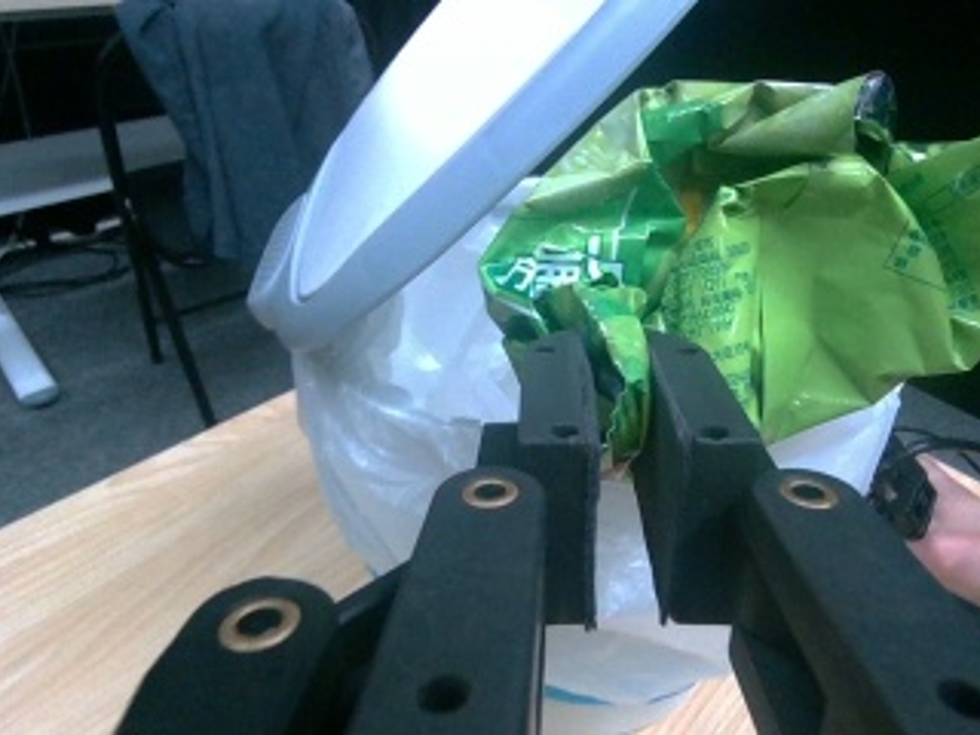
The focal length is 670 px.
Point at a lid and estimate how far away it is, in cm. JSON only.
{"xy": [506, 68], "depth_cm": 15.2}
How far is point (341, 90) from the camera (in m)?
1.00
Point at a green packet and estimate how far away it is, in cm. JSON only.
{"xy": [739, 222], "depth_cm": 12.0}
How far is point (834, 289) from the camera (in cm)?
12.5
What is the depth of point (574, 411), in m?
0.08
